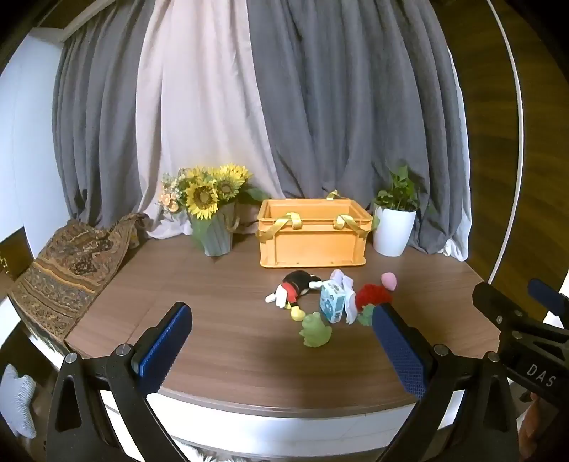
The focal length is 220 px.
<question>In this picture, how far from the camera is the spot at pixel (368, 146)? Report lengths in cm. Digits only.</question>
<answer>60.2</answer>
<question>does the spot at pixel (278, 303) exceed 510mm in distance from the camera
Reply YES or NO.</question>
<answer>NO</answer>
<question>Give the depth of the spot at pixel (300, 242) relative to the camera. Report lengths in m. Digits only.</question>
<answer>0.558</answer>
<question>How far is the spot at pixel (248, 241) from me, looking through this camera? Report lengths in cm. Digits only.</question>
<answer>74.8</answer>
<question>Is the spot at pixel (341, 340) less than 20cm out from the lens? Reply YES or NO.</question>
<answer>NO</answer>
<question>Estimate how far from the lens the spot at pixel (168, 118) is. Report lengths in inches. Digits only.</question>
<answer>22.9</answer>
